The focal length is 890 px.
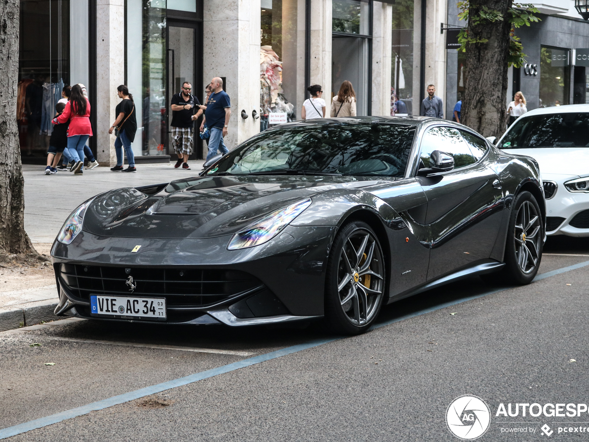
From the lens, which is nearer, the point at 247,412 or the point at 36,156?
the point at 247,412

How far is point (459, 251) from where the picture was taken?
657 centimetres

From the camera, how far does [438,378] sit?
458cm

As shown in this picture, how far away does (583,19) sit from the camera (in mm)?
38410

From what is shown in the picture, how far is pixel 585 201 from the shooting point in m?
9.19

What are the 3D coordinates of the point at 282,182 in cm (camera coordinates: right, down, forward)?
(-8, -25, 587)

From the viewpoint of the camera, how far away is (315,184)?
576 cm

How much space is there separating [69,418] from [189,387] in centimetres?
67

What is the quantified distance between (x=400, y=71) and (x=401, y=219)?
2367cm

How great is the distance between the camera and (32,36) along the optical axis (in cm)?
1957

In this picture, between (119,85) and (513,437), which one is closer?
(513,437)

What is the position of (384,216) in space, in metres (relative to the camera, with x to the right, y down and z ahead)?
(0.58, -0.03, 5.70)

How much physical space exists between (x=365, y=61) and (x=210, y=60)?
6.81 metres

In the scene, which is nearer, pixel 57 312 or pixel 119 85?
pixel 57 312

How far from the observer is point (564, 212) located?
9.19 metres

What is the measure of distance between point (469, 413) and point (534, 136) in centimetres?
727

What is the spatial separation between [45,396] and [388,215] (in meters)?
2.47

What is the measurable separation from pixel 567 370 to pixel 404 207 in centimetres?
165

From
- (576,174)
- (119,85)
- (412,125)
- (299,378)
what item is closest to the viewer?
(299,378)

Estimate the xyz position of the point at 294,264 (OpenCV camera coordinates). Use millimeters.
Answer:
(1, 248, 5047)

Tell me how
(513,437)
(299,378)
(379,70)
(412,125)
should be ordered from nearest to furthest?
(513,437) < (299,378) < (412,125) < (379,70)

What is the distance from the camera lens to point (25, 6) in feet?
65.0

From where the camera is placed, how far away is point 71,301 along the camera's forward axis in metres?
5.37
